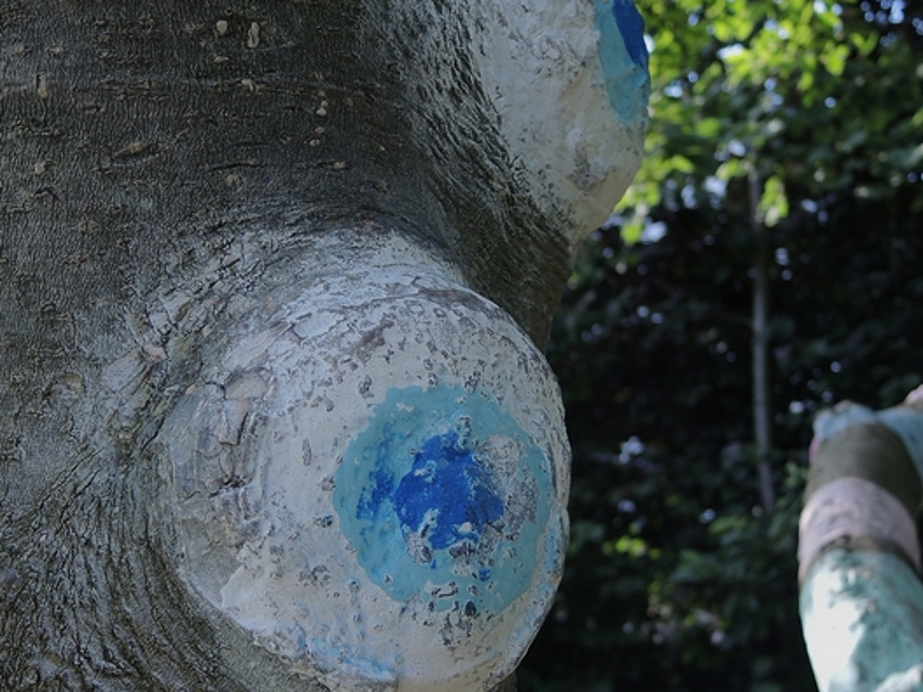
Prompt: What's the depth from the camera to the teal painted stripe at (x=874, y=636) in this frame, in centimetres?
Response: 133.6 centimetres

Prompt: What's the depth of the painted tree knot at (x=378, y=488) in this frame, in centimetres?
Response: 83.9 centimetres

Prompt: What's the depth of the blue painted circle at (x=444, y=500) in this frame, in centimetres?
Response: 84.6 centimetres

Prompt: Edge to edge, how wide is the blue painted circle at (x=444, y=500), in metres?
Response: 0.090 metres

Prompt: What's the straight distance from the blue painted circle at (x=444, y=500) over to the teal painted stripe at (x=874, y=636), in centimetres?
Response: 56.8 centimetres

